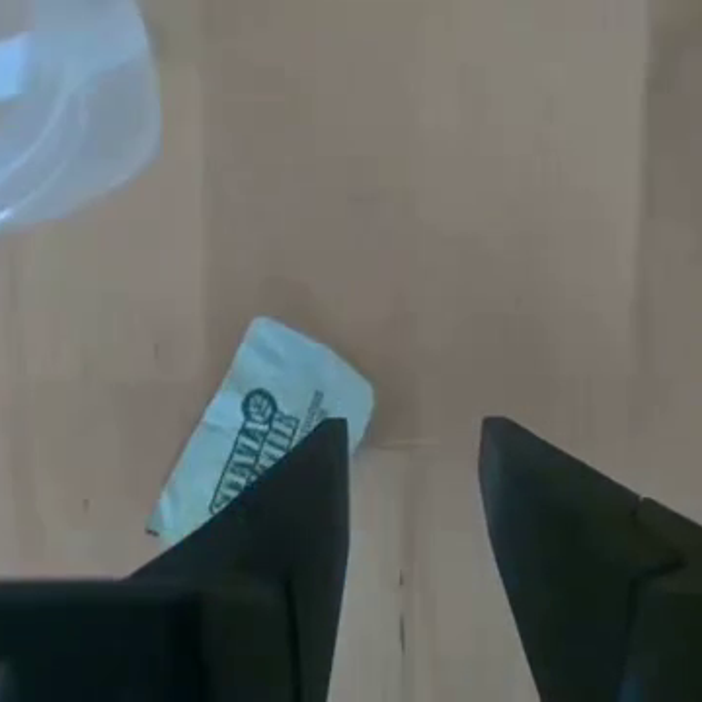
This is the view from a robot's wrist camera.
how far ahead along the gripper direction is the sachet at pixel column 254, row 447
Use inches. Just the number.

1.4

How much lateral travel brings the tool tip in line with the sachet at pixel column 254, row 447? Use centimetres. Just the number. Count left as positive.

+3.3

